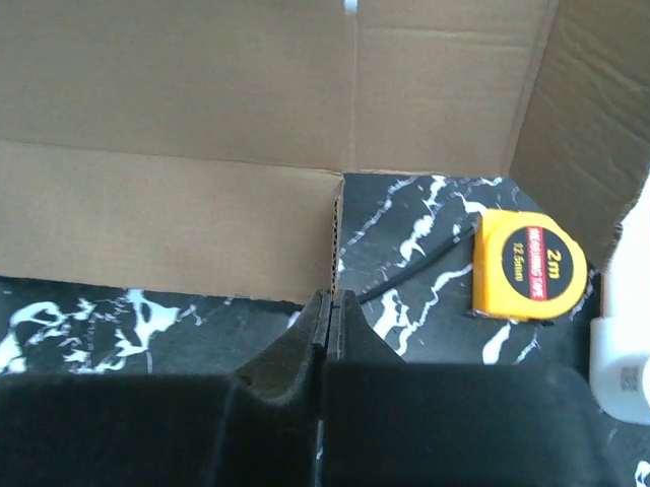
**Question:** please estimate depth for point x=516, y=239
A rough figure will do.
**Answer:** 222mm

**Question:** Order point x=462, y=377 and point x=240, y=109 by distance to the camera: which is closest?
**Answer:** point x=462, y=377

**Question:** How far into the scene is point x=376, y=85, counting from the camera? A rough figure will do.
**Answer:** 156mm

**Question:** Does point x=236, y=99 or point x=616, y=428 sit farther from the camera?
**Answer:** point x=616, y=428

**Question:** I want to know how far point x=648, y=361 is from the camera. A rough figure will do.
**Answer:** 182mm

